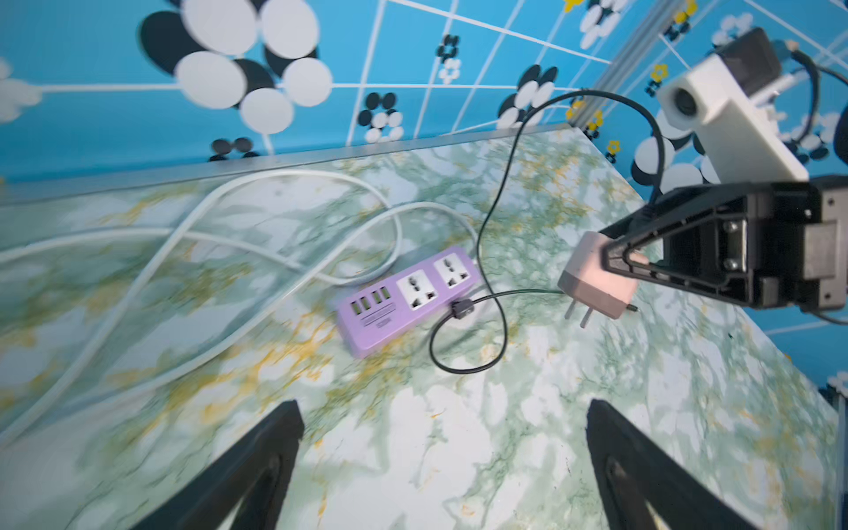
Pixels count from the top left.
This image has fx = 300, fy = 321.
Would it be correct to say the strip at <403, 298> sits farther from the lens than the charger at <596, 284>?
Yes.
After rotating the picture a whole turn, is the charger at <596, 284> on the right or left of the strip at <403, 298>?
Right.
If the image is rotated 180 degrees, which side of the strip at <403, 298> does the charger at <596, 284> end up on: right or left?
Left.
